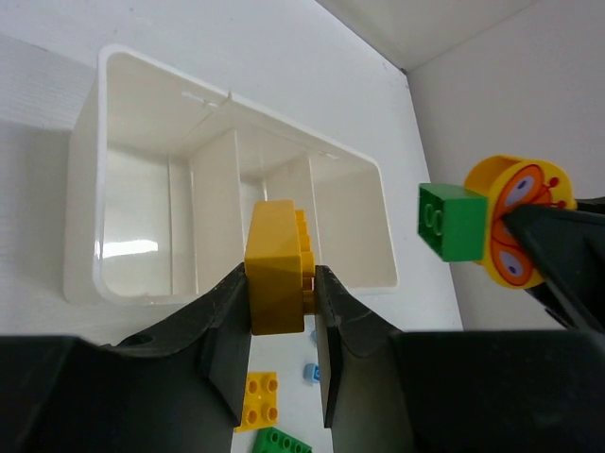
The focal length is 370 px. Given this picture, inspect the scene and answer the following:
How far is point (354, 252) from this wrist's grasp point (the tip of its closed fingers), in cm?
25.7

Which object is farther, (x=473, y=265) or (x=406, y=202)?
(x=473, y=265)

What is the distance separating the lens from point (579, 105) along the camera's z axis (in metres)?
0.651

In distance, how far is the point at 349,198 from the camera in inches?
16.17

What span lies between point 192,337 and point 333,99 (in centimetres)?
52.9

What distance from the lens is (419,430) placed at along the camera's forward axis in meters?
0.031

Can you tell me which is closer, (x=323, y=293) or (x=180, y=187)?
(x=323, y=293)

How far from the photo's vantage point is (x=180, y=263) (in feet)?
0.962

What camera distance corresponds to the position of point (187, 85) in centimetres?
23.6

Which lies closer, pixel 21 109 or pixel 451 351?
pixel 451 351

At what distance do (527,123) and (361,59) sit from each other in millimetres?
344

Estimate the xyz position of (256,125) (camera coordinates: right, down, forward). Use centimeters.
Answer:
(-3.7, -8.3, 28.9)

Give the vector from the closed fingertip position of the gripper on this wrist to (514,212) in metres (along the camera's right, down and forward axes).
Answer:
(0.102, -0.025, 0.018)

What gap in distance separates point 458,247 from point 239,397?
0.124 m

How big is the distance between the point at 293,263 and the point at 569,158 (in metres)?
0.730

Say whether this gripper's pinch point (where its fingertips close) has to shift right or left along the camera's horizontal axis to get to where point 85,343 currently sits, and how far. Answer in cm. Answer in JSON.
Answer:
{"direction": "left", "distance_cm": 1.7}

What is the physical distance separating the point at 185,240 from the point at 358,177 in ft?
0.649

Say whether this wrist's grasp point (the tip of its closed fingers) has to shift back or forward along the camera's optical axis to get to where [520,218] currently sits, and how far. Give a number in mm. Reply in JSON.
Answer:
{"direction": "forward", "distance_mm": 19}

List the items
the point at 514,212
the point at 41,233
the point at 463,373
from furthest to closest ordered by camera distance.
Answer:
the point at 41,233 > the point at 514,212 > the point at 463,373

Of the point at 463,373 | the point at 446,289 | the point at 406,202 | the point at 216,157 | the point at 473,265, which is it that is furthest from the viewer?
the point at 473,265

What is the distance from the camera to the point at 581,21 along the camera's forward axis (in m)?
0.657

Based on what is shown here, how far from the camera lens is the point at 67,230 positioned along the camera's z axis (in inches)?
9.16

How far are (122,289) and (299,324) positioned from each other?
0.177 m

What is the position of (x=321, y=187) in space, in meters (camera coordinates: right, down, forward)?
(0.020, -0.051, 0.422)

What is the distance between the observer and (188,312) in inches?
3.70

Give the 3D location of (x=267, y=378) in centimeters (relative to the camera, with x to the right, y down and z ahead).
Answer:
(-2.2, 9.0, 22.6)

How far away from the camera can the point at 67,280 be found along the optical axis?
0.220m
